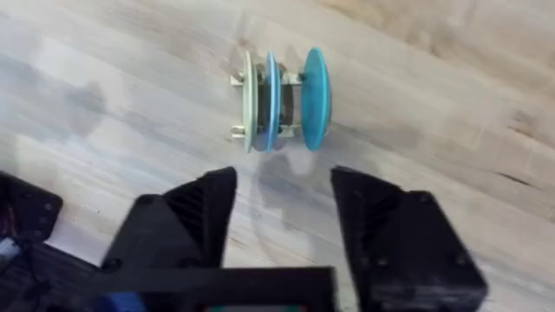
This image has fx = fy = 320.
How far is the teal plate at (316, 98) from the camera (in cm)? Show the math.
Real size ~ 10.6 cm
Edges: (316, 48), (316, 149)
Size in pixels = 149 - 48 = 101 px
Distance from the camera = focal length * real size / size in pixels = 320 * 10.6 / 101 = 33.6 cm
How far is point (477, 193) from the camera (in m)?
0.429
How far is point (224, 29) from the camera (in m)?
0.419
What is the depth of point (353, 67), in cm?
42.0
